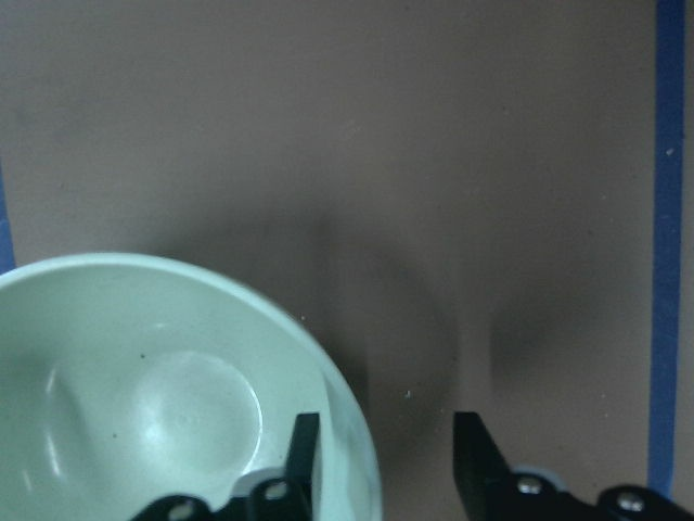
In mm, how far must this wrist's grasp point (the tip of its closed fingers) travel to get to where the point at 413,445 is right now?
32

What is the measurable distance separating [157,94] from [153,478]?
13.7cm

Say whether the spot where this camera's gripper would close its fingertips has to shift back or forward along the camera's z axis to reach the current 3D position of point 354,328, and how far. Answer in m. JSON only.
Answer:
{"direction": "forward", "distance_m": 0.022}

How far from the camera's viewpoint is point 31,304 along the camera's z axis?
143 mm

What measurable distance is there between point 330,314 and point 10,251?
0.116 m

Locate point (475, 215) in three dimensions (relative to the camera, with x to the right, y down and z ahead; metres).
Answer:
(0.043, -0.015, 0.177)

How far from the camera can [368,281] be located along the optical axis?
0.180 meters

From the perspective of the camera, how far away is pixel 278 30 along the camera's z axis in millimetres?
169

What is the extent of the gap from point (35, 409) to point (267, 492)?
0.106 m

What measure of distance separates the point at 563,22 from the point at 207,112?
125 millimetres

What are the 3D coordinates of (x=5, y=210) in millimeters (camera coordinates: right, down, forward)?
(-123, -17, 176)

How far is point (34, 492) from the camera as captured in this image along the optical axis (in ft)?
0.544

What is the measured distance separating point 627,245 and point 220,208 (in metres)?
0.145

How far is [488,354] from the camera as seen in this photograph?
184 mm

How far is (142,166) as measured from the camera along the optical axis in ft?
0.572

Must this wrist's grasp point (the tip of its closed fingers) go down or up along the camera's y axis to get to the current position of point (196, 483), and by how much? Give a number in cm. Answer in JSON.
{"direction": "down", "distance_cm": 2.3}

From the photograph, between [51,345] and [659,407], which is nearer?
[51,345]

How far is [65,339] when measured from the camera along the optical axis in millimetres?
166

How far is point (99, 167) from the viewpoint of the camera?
0.174 metres

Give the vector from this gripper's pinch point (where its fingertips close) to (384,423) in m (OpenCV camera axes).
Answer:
(0.001, 0.002, 0.027)

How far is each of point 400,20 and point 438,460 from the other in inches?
6.24

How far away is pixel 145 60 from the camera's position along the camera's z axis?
170 mm

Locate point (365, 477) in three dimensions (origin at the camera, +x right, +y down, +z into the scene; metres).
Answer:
(0.003, 0.059, 0.134)
